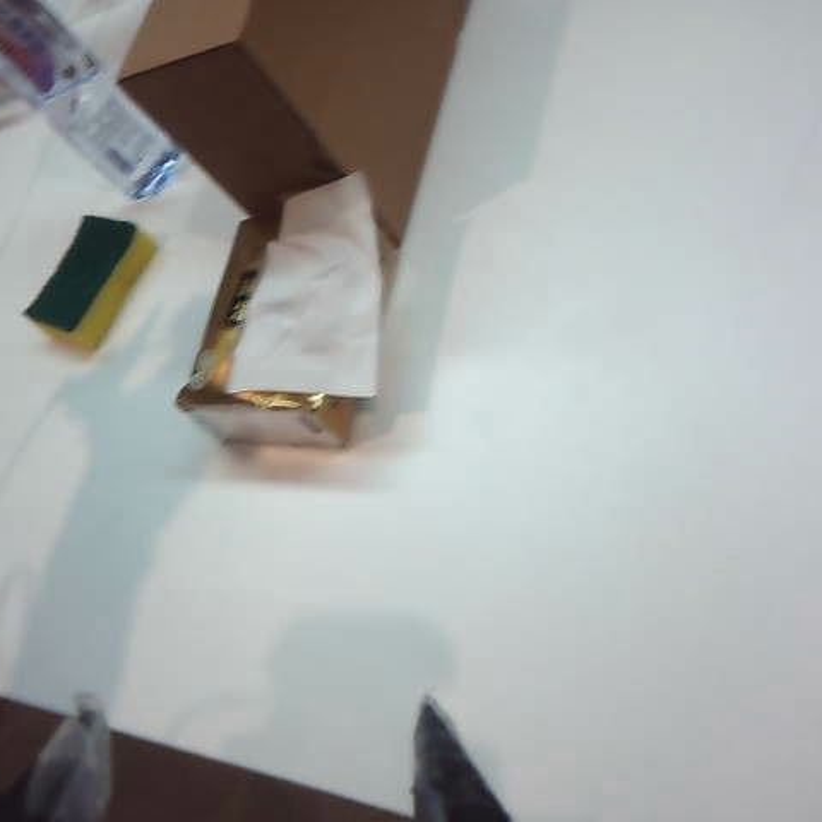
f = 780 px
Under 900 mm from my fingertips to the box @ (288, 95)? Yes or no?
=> yes
